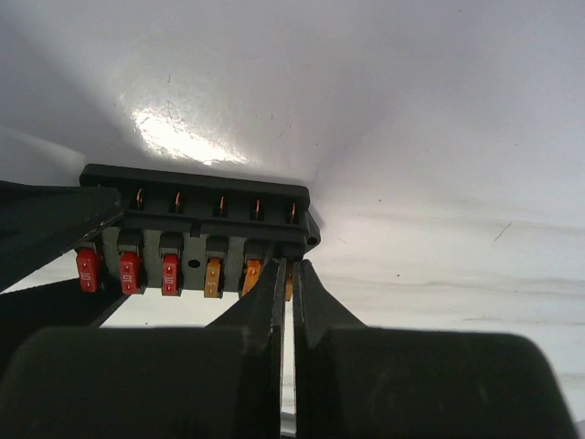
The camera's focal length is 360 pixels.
From the camera's viewpoint, is the surface at (445, 34) closer in than the surface at (331, 152)? (yes/no) Answer: Yes.
Can you tell how far the surface at (300, 223) is from the camera? (in centimetres) Digits only. Answer: 15.2
please estimate depth for the surface at (154, 144)
(in centimetres) Digits only. Answer: 13.9
